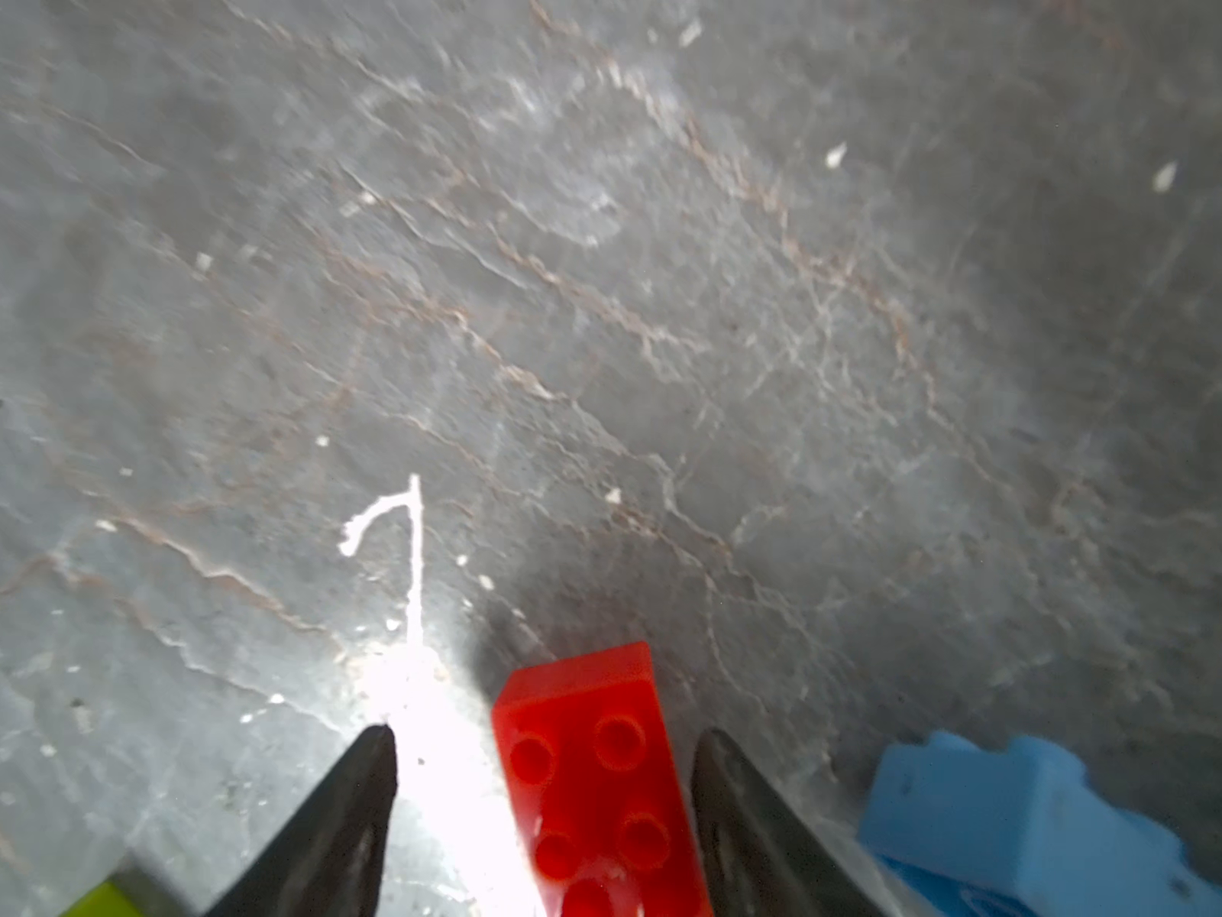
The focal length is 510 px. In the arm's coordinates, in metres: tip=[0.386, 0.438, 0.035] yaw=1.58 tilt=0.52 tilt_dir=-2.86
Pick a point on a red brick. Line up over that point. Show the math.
Red brick: at (590, 777)
Spot straight below the gripper: (541, 750)
Error right in the picture ≈ 0.009 m
Error up in the picture ≈ -0.003 m
Picture right, in the arm's axes = (cos(yaw), sin(yaw)) = (cos(1.58), sin(1.58)) = (-0.009, 1.000)
Picture up, in the arm's axes = (-sin(yaw), cos(yaw)) = (-1.000, -0.009)
Move = error right × picture right + error up × picture up = 0.009 × (-0.009, 1.000) + (-0.003) × (-1.000, -0.009) = (0.003, 0.009) m
New position = tip + move = (0.386, 0.438) + (0.003, 0.009) = (0.389, 0.447) m
Length of the move = √(0.003² + 0.009²) = 0.009 m
Lined up already (within 0.02 m)? 0.009 < 0.02, so yes
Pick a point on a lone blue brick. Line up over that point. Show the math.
Lone blue brick: at (995, 819)
Spot straight below the gripper: (541, 750)
Error right in the picture ≈ 0.071 m
Error up in the picture ≈ -0.002 m
Picture right, in the arm's axes = (cos(yaw), sin(yaw)) = (cos(1.58), sin(1.58)) = (-0.009, 1.000)
Picture up, in the arm's axes = (-sin(yaw), cos(yaw)) = (-1.000, -0.009)
Move = error right × picture right + error up × picture up = 0.071 × (-0.009, 1.000) + (-0.002) × (-1.000, -0.009) = (0.001, 0.071) m
New position = tip + move = (0.386, 0.438) + (0.001, 0.071) = (0.387, 0.509) m
Length of the move = √(0.001² + 0.071²) = 0.071 m
Lined up already (within 0.02 m)? 0.071 ≥ 0.02, so no
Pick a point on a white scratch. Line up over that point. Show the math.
White scratch: at (411, 540)
Spot straight below the gripper: (541, 750)
Error right in the picture ≈ -0.034 m
Error up in the picture ≈ 0.033 m
Picture right, in the arm's axes = (cos(yaw), sin(yaw)) = (cos(1.58), sin(1.58)) = (-0.009, 1.000)
Picture up, in the arm's axes = (-sin(yaw), cos(yaw)) = (-1.000, -0.009)
Move = error right × picture right + error up × picture up = -0.034 × (-0.009, 1.000) + 0.033 × (-1.000, -0.009) = (-0.033, -0.034) m
New position = tip + move = (0.386, 0.438) + (-0.033, -0.034) = (0.353, 0.404) m
Length of the move = √((-0.033)² + (-0.034)²) = 0.047 m
Lined up already (within 0.02 m)? 0.047 ≥ 0.02, so no
